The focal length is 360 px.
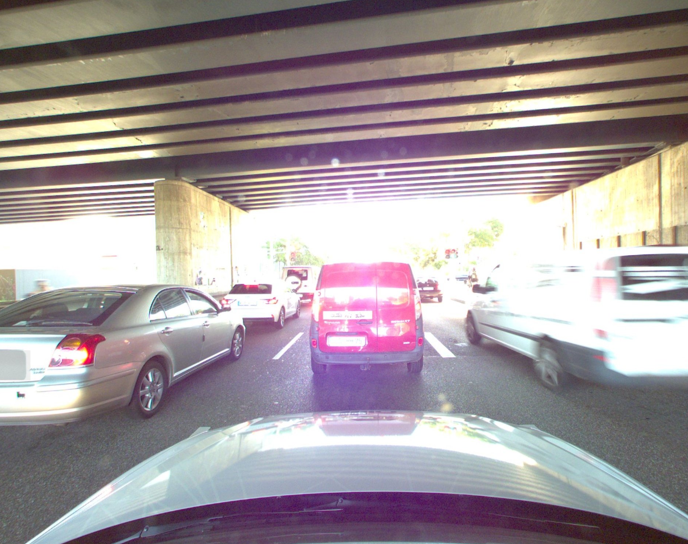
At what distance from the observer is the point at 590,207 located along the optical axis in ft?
42.6

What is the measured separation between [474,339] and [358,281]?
12.1ft

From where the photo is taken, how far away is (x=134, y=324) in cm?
387

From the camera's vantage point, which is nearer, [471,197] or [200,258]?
[200,258]

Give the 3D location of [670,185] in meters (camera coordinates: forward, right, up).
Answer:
(9.42, 9.09, 2.37)

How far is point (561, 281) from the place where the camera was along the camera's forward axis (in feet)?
14.5

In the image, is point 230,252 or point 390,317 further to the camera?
point 230,252

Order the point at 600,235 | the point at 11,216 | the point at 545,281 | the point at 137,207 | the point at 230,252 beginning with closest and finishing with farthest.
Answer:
1. the point at 545,281
2. the point at 600,235
3. the point at 230,252
4. the point at 137,207
5. the point at 11,216

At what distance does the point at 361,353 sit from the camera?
5.07 meters

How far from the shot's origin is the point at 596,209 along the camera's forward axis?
12.6 m

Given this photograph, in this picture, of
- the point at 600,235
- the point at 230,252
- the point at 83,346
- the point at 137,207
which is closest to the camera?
the point at 83,346

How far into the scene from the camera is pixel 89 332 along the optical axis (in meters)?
3.42

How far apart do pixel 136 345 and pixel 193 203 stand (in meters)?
10.9

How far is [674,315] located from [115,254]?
245ft

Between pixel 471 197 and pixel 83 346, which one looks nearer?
pixel 83 346

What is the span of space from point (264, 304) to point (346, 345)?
213 inches

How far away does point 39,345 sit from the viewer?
3.22 m

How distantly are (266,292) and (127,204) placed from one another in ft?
41.7

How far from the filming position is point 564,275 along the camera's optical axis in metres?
4.37

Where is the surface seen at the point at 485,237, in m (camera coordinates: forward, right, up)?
(68.81, 27.91, 6.68)

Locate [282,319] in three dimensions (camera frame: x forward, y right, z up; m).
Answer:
(10.41, -1.77, -1.36)

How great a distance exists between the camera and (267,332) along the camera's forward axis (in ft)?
32.1

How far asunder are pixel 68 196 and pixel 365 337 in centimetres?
1805
